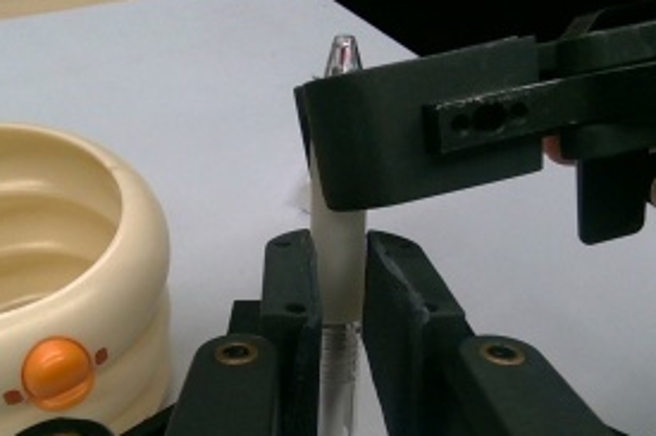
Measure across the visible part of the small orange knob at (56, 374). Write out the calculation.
Real size ≈ 1.7 cm
Endpoints: (22, 374), (94, 374)
Size in pixels = 94 − 22 = 72 px
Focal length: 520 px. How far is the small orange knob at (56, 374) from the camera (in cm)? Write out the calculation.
Distance = focal length × real size / size in pixels = 520 × 1.7 / 72 = 12.3 cm
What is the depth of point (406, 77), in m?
0.083
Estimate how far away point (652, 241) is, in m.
0.361
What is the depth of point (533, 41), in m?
0.083
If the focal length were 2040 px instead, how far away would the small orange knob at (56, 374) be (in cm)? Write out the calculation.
Distance = focal length × real size / size in pixels = 2040 × 1.7 / 72 = 48.2 cm
